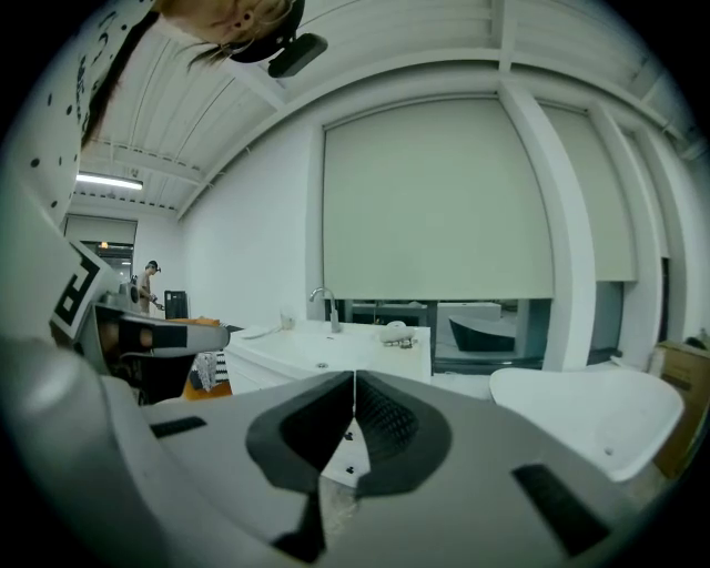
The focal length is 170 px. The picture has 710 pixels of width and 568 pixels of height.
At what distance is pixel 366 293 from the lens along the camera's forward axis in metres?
1.118

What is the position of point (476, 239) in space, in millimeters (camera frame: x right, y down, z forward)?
(707, -274, 845)

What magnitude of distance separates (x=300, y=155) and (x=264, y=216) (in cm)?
59.3

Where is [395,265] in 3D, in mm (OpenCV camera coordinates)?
(248, -125, 1040)

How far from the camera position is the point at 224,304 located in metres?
1.567

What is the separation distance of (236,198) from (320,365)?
1.920 metres

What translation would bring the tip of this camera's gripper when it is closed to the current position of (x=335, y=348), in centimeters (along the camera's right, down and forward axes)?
(-10.3, 28.1, 73.8)

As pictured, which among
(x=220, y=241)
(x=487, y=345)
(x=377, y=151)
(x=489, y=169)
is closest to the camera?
(x=489, y=169)

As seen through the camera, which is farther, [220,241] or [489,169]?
[220,241]

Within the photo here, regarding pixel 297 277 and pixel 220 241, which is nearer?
pixel 297 277

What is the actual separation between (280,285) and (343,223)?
2.162 ft

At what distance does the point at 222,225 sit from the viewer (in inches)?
63.56

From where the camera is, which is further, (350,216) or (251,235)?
(251,235)

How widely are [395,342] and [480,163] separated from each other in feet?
4.033

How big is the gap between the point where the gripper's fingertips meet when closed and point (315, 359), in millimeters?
840

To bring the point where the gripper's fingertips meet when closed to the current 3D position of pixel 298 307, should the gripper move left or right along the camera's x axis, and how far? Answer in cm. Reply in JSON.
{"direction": "left", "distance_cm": 39.2}

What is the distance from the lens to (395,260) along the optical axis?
1.038 meters

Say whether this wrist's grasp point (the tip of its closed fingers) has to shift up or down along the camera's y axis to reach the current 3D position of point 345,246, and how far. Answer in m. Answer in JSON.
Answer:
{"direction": "up", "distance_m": 0.329}

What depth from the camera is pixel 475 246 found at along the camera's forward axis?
2.789 feet

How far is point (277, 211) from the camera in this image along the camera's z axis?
3.964 ft

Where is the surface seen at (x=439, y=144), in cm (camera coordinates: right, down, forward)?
(57.9, -97.9, 88.8)

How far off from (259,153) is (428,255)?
1987 millimetres

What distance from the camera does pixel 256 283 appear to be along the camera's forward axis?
1306 millimetres

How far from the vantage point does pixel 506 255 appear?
30.60 inches

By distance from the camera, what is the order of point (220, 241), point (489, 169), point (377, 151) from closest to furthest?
point (489, 169), point (377, 151), point (220, 241)

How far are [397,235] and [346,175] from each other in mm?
648

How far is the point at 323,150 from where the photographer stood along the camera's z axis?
124.0cm
